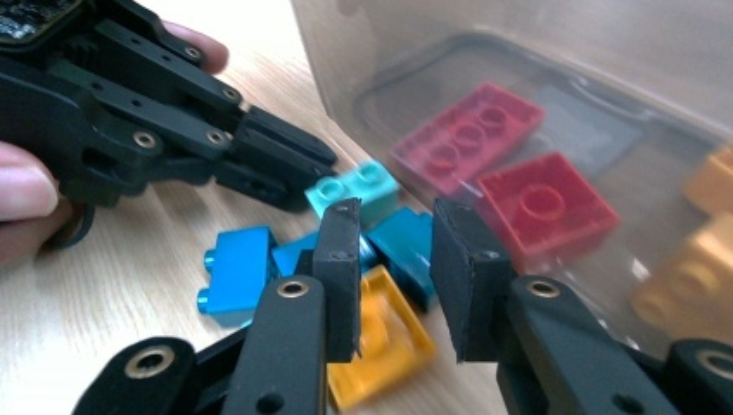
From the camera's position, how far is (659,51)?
0.18 metres

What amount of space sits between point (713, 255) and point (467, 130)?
3.52 inches

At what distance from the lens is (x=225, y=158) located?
5.09 inches

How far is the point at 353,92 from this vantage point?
203 mm

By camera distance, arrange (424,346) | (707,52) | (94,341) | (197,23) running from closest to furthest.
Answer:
(424,346) < (94,341) < (707,52) < (197,23)

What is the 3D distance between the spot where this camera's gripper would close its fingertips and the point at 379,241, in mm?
19

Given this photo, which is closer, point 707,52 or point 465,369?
point 465,369

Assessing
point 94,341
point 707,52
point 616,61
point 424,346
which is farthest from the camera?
point 616,61

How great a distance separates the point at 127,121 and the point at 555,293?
0.12 metres

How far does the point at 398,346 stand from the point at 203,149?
87 mm

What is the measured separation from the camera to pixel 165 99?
0.14m

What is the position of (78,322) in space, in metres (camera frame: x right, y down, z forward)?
(-0.106, 0.043, 0.137)

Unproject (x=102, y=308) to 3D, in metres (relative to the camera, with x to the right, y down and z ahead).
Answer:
(-0.099, 0.038, 0.140)

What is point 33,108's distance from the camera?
0.10 m

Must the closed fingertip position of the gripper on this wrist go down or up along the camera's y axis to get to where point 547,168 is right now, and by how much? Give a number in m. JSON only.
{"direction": "up", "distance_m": 0.019}

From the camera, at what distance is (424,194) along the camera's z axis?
0.493ft

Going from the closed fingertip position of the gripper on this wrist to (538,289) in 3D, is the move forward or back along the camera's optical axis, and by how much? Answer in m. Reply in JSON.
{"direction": "back", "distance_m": 0.043}

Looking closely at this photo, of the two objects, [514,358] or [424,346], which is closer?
[514,358]

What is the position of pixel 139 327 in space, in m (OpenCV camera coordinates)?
(-0.081, 0.043, 0.134)

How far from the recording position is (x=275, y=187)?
5.56 inches

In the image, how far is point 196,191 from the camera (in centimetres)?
17.3

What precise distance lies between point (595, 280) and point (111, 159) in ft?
0.52

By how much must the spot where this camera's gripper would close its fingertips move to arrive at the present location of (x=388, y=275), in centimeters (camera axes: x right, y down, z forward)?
(-0.2, 1.5, 0.8)

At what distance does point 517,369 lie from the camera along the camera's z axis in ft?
0.22

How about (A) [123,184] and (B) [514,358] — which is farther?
(A) [123,184]

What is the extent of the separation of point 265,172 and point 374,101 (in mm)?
84
